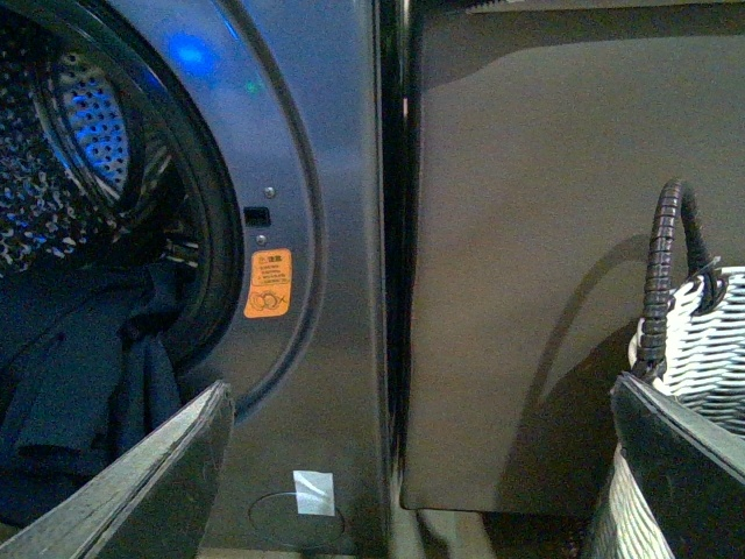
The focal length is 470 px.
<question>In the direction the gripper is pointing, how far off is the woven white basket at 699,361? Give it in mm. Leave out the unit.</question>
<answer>220</answer>
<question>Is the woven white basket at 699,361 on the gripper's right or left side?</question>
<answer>right</answer>
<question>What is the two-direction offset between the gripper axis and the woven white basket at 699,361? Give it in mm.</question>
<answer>259 to the right, 173 down</answer>
